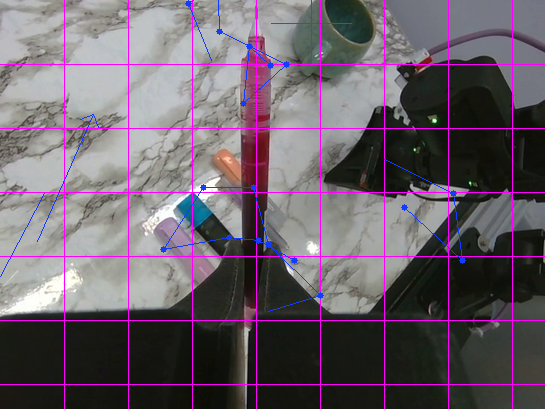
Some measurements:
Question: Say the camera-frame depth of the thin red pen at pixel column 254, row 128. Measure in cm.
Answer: 10.7 centimeters

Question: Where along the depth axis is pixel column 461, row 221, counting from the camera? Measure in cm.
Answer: 59.2 centimeters

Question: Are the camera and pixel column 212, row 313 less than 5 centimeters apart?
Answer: nope

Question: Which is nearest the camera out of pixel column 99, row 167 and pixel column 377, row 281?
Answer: pixel column 99, row 167

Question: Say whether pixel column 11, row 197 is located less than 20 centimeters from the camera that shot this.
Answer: nope

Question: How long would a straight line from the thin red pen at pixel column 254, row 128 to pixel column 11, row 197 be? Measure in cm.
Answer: 31.2 centimeters

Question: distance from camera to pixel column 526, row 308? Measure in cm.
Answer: 61.1 centimeters

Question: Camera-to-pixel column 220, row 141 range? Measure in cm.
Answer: 41.7 centimeters

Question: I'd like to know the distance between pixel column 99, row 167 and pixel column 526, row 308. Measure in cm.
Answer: 73.8 centimeters

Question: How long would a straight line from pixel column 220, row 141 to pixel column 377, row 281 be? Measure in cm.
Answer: 29.2 centimeters

